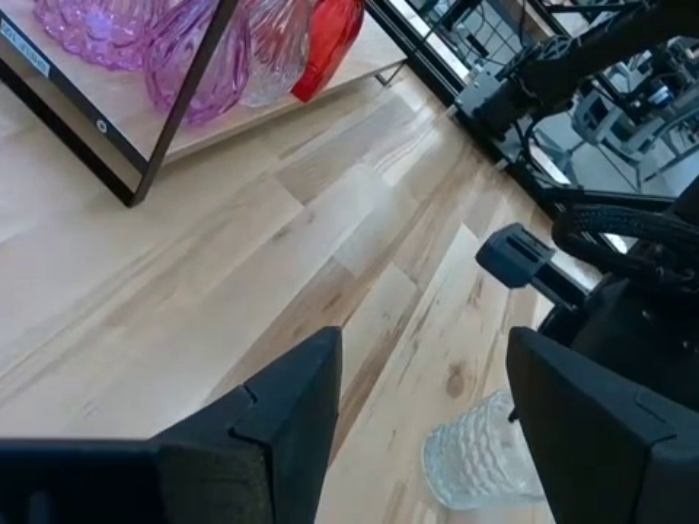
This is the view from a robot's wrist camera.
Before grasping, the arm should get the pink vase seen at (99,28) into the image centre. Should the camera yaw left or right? left
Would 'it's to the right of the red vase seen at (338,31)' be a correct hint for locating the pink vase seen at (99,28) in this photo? no
